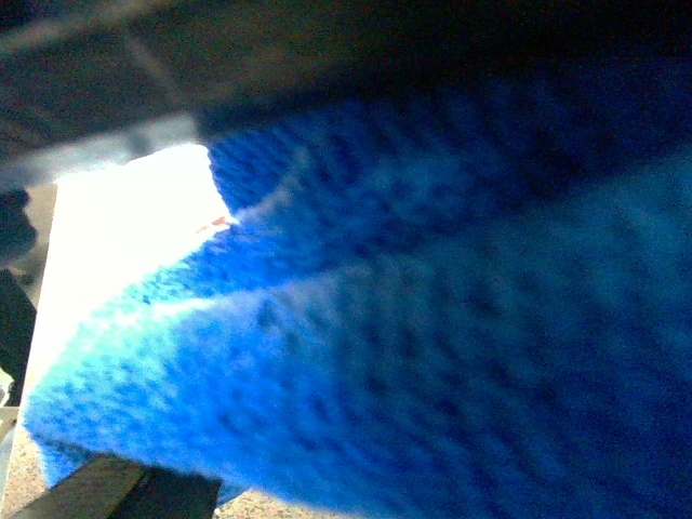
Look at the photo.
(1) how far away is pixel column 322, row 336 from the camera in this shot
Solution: About 5.6 cm from the camera.
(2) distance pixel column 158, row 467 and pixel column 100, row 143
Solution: It's about 4.9 cm.
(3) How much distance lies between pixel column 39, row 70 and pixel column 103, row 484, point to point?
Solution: I get 5.6 cm.
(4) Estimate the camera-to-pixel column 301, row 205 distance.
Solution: Pixel column 301, row 205 sits about 6.2 cm away.
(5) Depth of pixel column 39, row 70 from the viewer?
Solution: I'd say 5.0 cm.
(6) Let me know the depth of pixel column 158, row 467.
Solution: It's 6.5 cm away.
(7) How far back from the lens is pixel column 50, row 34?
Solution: The camera is 4.6 cm from pixel column 50, row 34.
